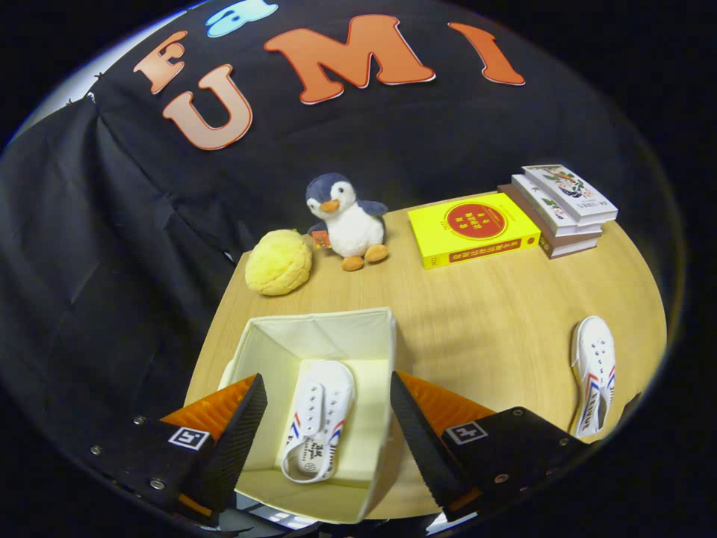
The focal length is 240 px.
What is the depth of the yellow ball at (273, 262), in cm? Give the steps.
True size ≈ 14.2 cm
Edges: (247, 262), (311, 262)
Size in the image = 311 − 247 = 64 px
Distance = focal length × true size / size in the image = 240 × 14.2 / 64 = 53.2 cm
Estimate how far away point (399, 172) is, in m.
0.630
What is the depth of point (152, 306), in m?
0.774
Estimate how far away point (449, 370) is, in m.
0.304
